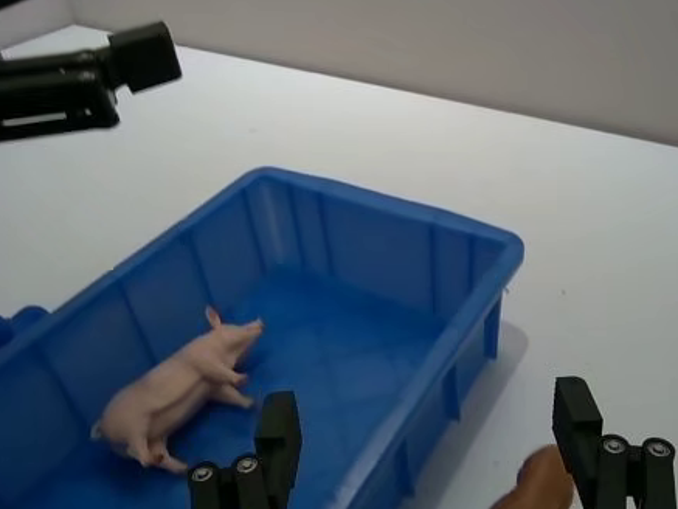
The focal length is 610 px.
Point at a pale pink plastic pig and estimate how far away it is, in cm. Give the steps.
Pixel: (151, 407)
Endpoints: (126, 454), (262, 324)
Size in pixels = √((262 - 126)² + (454 - 324)²) = 188 px
Physical size ≈ 9.1 cm
Distance = focal length · physical size / size in pixels = 610 · 9.1 / 188 = 29.5 cm
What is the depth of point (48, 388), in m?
0.280
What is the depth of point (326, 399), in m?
0.321
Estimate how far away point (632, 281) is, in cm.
38.1
